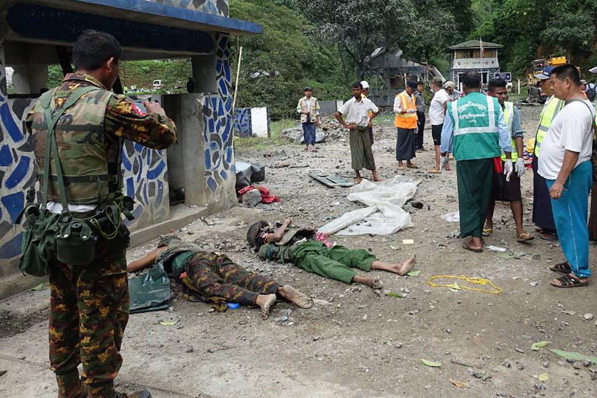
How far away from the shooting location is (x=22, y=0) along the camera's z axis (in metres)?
5.09

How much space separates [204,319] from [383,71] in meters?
25.9

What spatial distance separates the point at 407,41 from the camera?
29625 millimetres

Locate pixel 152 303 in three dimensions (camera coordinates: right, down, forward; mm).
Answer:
(-1236, 888, 4629)

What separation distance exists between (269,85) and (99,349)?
2326cm

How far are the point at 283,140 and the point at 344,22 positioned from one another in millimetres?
11090

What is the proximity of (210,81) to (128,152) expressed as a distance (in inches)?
77.0

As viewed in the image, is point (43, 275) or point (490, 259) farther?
point (490, 259)

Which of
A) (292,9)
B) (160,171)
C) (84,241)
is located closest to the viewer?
(84,241)

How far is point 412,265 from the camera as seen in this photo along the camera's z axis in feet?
17.5

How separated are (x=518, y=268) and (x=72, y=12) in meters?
5.19

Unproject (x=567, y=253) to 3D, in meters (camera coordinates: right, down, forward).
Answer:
(2.30, 0.47, 4.67)

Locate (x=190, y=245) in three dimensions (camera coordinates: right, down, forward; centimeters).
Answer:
(-103, 45, 522)

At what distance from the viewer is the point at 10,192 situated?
510 cm

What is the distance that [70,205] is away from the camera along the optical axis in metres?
2.77

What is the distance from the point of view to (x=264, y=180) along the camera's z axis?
34.2 feet

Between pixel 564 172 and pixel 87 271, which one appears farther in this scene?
pixel 564 172

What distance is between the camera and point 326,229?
6.92 meters

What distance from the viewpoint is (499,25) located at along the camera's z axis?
40.5 m

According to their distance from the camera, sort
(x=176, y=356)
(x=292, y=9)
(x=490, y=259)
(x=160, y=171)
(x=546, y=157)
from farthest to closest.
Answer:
(x=292, y=9)
(x=160, y=171)
(x=490, y=259)
(x=546, y=157)
(x=176, y=356)

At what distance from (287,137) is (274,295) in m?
13.6

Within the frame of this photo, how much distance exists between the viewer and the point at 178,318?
448 cm

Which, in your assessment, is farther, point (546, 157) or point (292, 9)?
point (292, 9)
